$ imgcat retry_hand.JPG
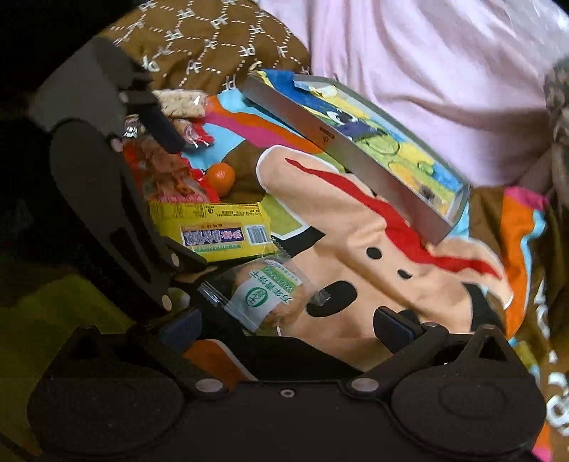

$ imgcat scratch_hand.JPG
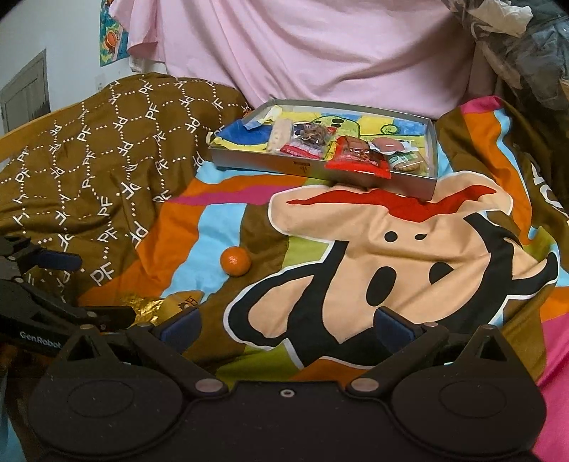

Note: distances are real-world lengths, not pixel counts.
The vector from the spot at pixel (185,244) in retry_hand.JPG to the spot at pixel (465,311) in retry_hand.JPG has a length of 8.6 inches.
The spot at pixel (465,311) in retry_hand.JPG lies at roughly 6.9 inches from the camera.
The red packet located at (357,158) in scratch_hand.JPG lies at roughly 12.7 inches from the camera.
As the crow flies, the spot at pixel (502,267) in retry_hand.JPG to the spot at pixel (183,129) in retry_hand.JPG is 16.0 inches.
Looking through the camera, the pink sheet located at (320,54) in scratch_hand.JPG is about 18.3 inches away.
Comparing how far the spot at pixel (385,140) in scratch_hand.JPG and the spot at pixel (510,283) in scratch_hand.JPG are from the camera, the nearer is the spot at pixel (510,283) in scratch_hand.JPG.
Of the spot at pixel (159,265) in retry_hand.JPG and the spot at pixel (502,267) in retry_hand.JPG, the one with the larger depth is the spot at pixel (502,267) in retry_hand.JPG.
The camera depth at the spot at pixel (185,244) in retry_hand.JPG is 6.9 inches.
